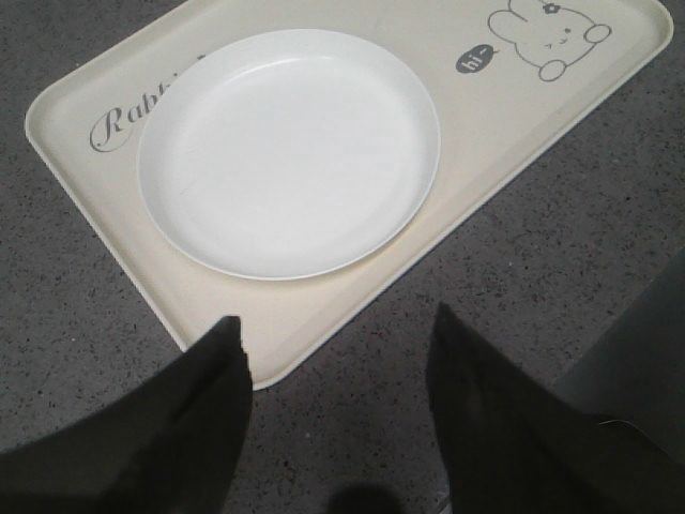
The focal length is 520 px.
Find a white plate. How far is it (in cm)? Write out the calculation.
Position in the image: (289, 154)
Opposite edges: (139, 175), (439, 132)
Size in pixels = sqrt((439 - 139)^2 + (175 - 132)^2) = 303 px
Actual size ≈ 18.4 cm
Depth = focal length * actual size / size in pixels = 520 * 18.4 / 303 = 31.6 cm
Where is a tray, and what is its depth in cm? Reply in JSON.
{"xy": [507, 91], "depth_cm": 34.6}
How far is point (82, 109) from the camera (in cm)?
37.2
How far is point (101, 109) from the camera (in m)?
0.37
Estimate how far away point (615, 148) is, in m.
0.32
